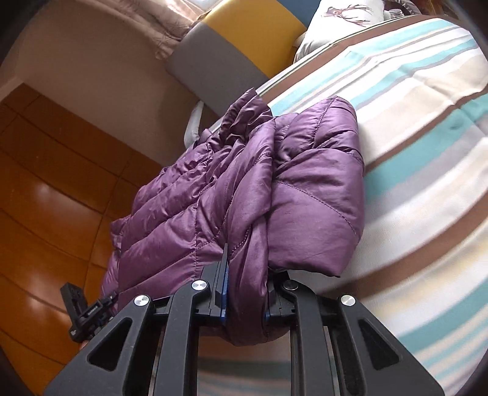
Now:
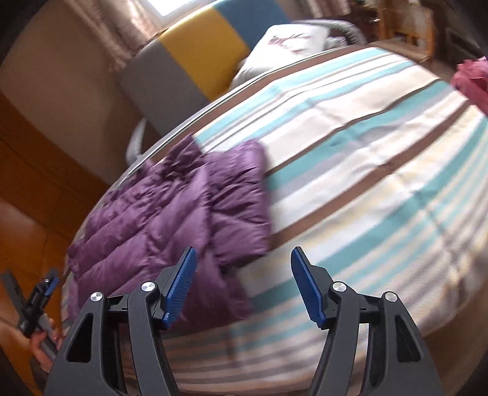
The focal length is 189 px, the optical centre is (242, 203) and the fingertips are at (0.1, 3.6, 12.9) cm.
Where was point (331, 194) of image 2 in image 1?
[465, 203]
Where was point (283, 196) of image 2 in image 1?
[398, 202]
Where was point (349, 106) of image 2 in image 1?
[452, 80]
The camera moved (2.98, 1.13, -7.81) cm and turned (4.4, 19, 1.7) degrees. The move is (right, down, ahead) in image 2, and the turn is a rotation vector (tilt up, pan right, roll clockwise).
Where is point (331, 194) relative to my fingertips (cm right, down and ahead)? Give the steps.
Match in image 1: (465, 203)
Lens distortion: too large to triangulate
Estimated depth ≈ 17.6 cm
Right of the camera ≈ 9.1 cm
Down from the camera ≈ -0.9 cm
Offset = (right, down, depth) - fingertips = (9.1, -0.9, 17.6) - (0.1, 3.6, 12.9) = (9.0, -4.5, 4.7) cm
Would closing now pinch that exact spot? no
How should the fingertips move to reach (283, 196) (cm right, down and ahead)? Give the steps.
Match in image 1: (398, 202)
Lens distortion: too large to triangulate
Estimated depth ≈ 20.2 cm
Right of the camera = (x - centre x) × depth / focal length = (283 - 242) × 20.2 / 189 = 4.4 cm
Down from the camera = (y - centre y) × depth / focal length = (196 - 203) × 20.2 / 189 = -0.7 cm
Offset = (right, down, depth) - fingertips = (4.4, -0.7, 20.2) - (0.1, 3.6, 12.9) = (4.3, -4.3, 7.3) cm
Would closing now pinch that exact spot? no
